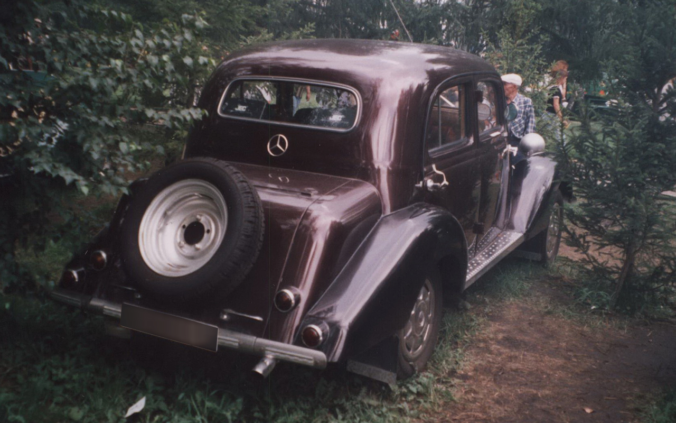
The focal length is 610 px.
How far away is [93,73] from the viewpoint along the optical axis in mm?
3211

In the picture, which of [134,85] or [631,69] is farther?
[631,69]

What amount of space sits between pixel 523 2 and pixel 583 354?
638cm

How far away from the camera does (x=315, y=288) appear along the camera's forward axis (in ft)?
9.90

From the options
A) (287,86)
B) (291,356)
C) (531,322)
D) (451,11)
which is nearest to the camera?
(291,356)

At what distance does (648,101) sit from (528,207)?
1.30 metres

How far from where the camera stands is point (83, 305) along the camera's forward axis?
3264 millimetres

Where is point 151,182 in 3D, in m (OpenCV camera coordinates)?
(-0.99, -0.16, 3.27)

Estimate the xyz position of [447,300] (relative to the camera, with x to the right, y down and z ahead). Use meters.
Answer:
(0.89, 0.72, 4.98)

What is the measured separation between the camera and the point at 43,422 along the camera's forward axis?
3.01m

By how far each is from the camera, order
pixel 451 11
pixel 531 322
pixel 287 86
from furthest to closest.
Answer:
pixel 451 11 > pixel 531 322 > pixel 287 86

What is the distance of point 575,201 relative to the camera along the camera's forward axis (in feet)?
21.3

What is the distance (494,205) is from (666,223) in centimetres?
131

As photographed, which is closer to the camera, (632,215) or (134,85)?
(134,85)

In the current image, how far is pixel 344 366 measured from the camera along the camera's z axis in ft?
12.2

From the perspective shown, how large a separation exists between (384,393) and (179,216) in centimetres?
156

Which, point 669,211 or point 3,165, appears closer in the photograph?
point 3,165

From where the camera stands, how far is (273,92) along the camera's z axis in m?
4.20

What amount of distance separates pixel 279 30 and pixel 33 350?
13.0m

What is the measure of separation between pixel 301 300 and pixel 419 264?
78 centimetres

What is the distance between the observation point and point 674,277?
4.88m

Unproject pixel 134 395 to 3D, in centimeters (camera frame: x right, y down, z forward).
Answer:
(-111, 100, 334)

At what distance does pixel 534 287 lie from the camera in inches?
226
